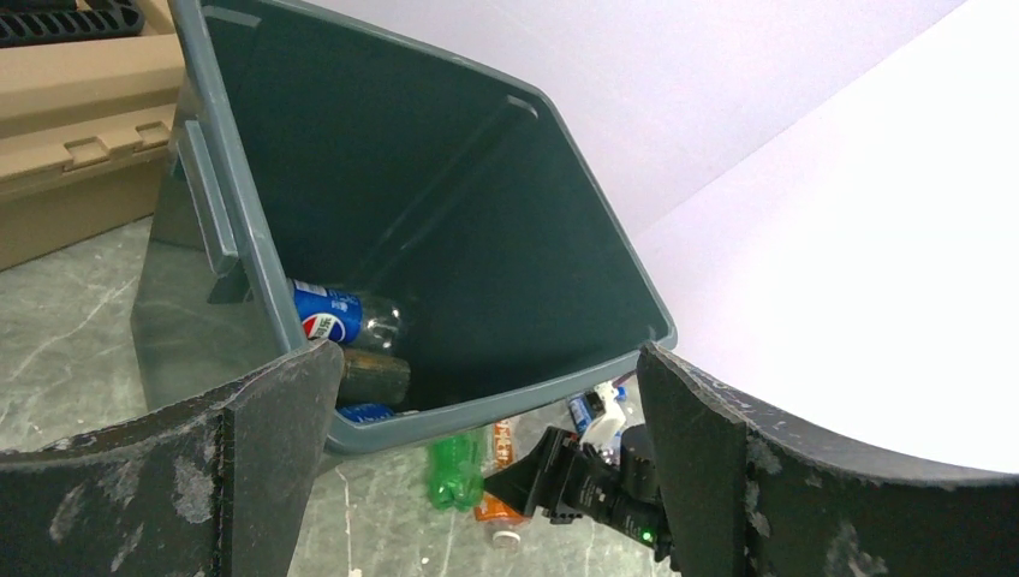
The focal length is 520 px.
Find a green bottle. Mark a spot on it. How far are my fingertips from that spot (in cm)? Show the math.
Where the fingertips would meet: pixel (486, 352), depth ≈ 14.9 cm
Green bottle: pixel (458, 451), depth ≈ 58.9 cm
Forward = object depth - fingertip depth = 58.9 - 14.9 = 44.0 cm
Right of the fingertips ≈ -5.0 cm
Down from the fingertips ≈ 16.4 cm
Distance = √(forward² + right² + down²) = √(44.0² + (-5.0)² + 16.4²) = 47.2 cm
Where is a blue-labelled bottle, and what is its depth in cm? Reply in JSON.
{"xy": [351, 319], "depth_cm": 54.9}
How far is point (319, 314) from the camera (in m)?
0.519
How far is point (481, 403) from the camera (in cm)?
24.7
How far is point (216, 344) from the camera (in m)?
0.263
